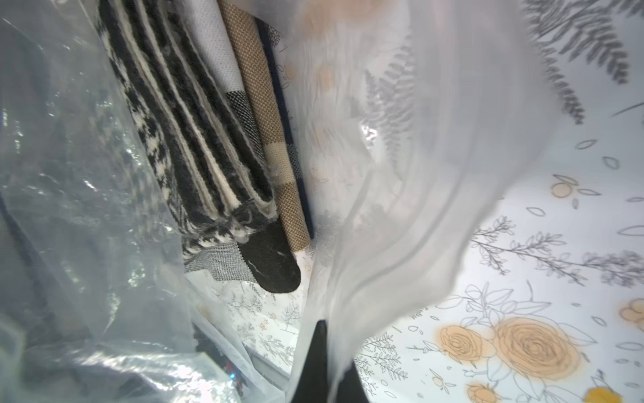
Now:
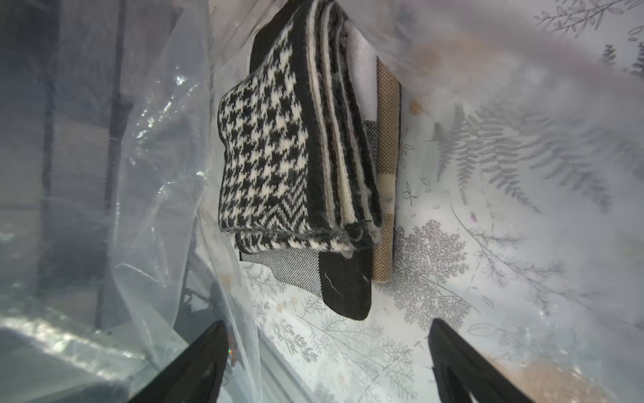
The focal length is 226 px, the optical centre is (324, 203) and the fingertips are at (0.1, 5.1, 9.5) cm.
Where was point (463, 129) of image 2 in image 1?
[378, 97]
